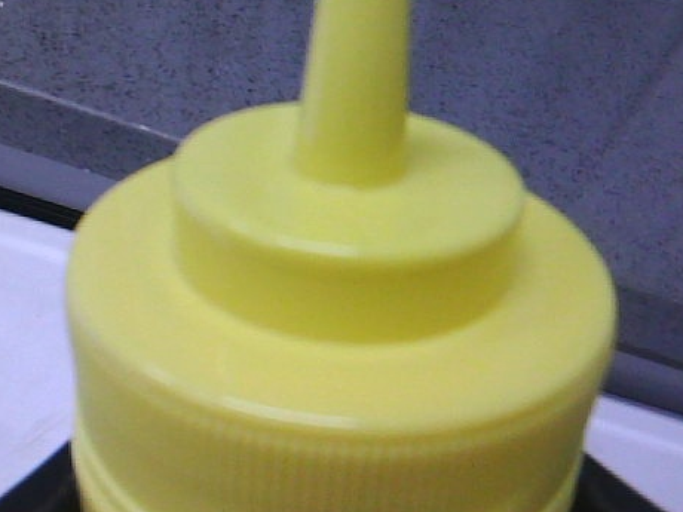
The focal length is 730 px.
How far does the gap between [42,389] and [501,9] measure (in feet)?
1.28

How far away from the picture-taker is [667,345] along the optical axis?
1.277 ft

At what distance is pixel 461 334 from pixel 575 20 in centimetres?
52.3

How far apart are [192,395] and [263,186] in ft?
0.08

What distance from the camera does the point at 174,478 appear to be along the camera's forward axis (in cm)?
6.6

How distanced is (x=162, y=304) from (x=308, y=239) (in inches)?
0.62

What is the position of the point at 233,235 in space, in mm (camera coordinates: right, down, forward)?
(-10, -2, 68)

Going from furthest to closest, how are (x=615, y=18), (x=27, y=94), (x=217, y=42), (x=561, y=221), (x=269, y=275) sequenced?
1. (x=615, y=18)
2. (x=217, y=42)
3. (x=27, y=94)
4. (x=561, y=221)
5. (x=269, y=275)

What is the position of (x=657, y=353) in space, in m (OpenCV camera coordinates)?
(0.180, 0.056, 0.427)

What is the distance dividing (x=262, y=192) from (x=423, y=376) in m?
0.02

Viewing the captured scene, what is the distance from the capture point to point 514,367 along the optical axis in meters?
0.07

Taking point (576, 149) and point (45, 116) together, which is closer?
point (45, 116)

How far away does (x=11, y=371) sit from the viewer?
0.35m

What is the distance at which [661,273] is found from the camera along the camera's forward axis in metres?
0.38

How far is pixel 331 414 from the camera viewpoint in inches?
2.44

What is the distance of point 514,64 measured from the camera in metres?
0.48

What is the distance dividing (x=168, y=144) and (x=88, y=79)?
2.12 inches

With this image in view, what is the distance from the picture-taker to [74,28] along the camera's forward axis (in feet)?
1.25

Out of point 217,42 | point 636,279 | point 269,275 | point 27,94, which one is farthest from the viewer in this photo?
point 217,42

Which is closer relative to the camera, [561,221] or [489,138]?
[561,221]

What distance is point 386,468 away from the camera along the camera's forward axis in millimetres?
63

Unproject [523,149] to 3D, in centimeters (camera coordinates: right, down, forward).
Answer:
(10.2, -6.0, 41.7)

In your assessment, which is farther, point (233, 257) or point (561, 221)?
point (561, 221)
